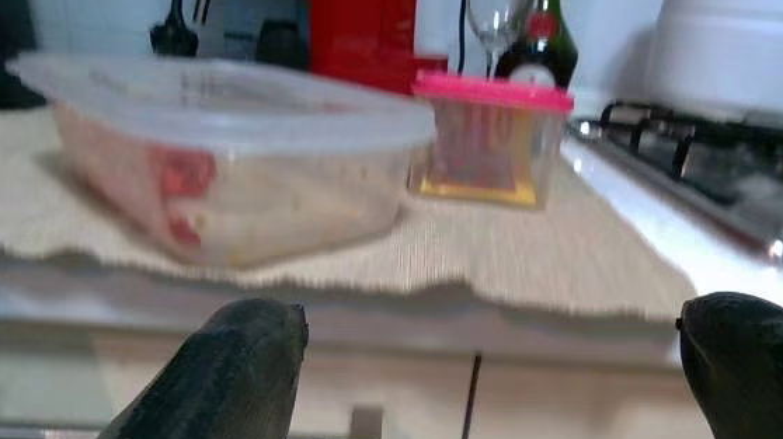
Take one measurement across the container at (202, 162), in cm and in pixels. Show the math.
Physical size ≈ 16.6 cm
Endpoints: (67, 154), (408, 176)
Size in pixels = √((408 - 67)² + (176 - 154)²) = 342 px
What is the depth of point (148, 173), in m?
0.21
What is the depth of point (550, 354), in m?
0.27
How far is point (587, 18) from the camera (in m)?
0.73
